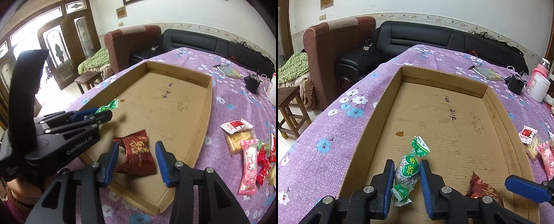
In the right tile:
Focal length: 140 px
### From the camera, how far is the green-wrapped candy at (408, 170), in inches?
The depth is 4.1 inches.

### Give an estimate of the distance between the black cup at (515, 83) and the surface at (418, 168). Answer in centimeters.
46.5 centimeters or so.

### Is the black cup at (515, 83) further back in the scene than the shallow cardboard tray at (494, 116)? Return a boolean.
True

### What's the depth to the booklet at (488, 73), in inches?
Somewhere near 17.8 inches.

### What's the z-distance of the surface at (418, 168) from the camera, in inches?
Close to 4.3 inches.

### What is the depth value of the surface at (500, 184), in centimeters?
About 13.5 centimeters.

